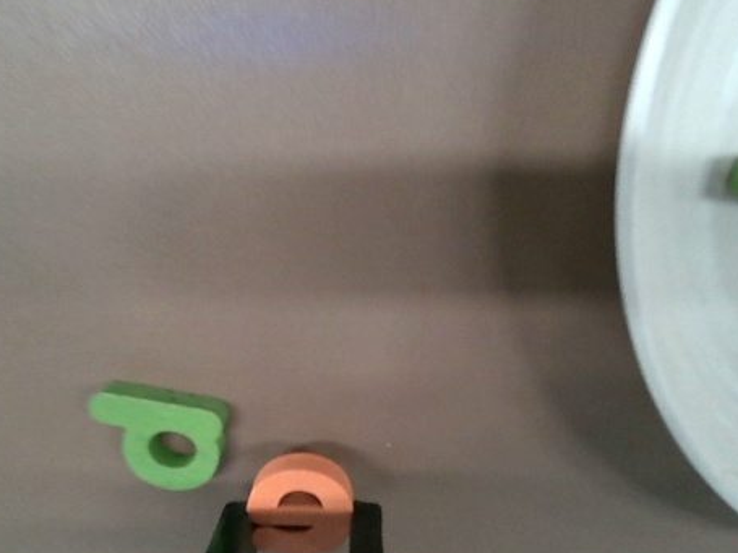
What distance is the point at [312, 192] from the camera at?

0.142 m

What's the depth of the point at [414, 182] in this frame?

0.142 m

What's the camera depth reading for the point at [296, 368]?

0.153 m

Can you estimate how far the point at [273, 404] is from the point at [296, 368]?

0.011 m

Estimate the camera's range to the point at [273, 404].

0.156 m

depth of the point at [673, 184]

0.133 m

